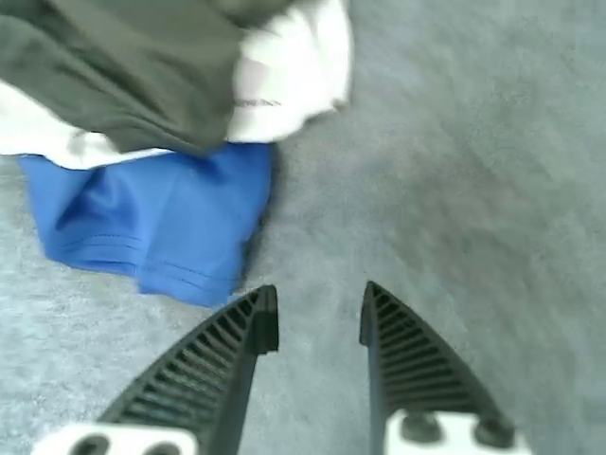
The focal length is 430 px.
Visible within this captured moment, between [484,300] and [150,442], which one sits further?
[484,300]

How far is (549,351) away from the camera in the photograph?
24.6 centimetres

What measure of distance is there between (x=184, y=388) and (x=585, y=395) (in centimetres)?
25.0

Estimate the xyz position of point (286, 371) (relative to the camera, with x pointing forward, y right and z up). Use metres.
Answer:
(0.250, -0.009, -0.083)

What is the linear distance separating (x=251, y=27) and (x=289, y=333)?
0.569 feet

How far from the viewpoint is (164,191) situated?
0.735 feet

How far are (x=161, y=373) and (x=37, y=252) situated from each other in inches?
8.66

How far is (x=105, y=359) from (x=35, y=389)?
47 millimetres

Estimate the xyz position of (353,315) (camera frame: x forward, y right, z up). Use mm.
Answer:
(253, 31, -51)

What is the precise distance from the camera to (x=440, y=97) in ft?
0.859

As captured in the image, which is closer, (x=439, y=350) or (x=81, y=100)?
(x=439, y=350)

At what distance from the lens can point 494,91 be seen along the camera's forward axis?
26.1 cm

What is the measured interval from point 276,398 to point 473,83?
22.2cm

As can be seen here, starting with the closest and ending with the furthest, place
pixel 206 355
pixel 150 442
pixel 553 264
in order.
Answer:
pixel 150 442, pixel 206 355, pixel 553 264

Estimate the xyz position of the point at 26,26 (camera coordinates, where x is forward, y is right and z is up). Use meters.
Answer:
(0.196, -0.127, 0.093)

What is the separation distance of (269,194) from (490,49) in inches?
6.39

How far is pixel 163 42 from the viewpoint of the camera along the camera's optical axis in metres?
0.187

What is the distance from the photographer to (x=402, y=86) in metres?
0.264

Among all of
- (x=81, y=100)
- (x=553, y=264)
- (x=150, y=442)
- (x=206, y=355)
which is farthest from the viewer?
(x=553, y=264)

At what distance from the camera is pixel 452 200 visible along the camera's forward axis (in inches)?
10.08

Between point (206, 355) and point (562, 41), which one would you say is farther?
point (562, 41)

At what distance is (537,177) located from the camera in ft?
0.836

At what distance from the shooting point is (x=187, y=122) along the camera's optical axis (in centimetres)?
20.0
